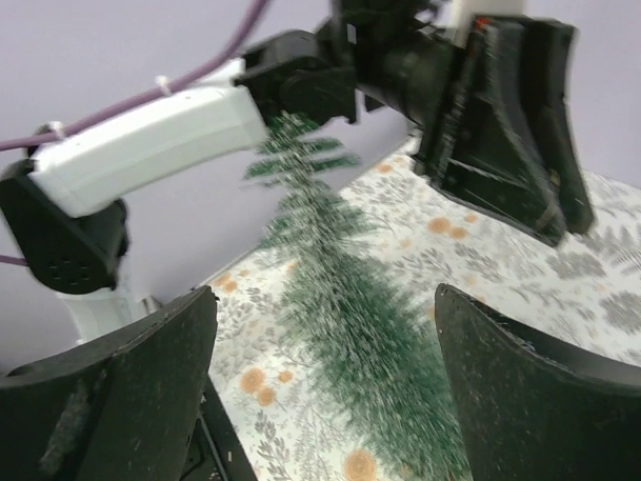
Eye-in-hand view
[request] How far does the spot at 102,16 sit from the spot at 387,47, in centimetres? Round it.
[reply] About 54 centimetres
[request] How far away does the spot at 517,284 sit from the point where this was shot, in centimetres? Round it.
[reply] About 59 centimetres
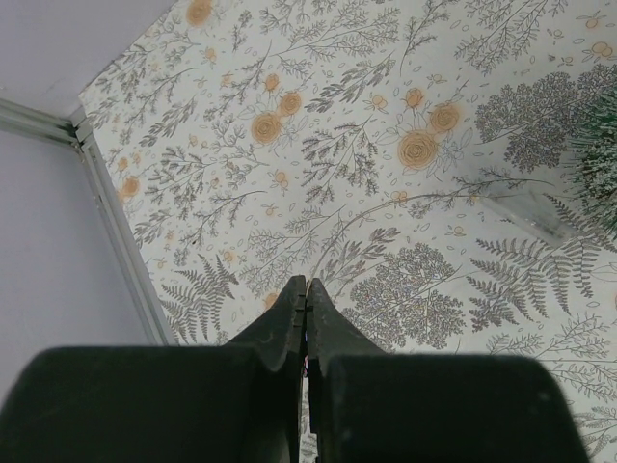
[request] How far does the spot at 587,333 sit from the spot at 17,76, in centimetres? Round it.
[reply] About 74 centimetres
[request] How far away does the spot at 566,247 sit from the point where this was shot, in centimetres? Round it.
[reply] About 34 centimetres
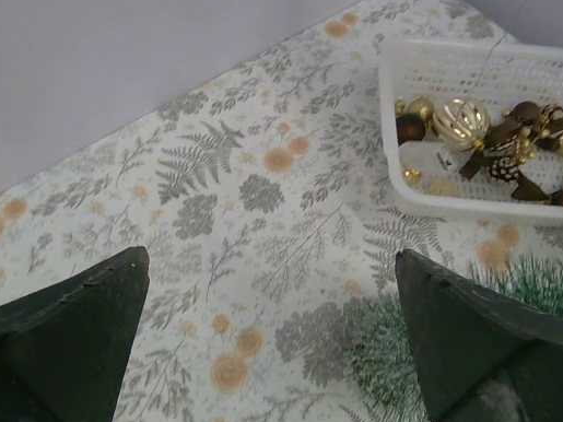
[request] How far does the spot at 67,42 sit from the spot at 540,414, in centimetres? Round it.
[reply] About 52 centimetres
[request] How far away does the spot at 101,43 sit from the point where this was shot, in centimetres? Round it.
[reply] About 49 centimetres
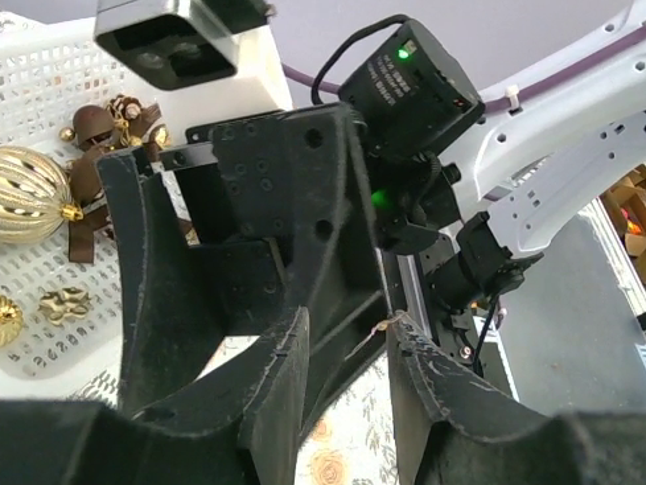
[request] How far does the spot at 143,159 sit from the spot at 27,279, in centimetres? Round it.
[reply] About 28 centimetres
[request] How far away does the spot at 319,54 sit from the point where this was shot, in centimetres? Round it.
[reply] About 72 centimetres
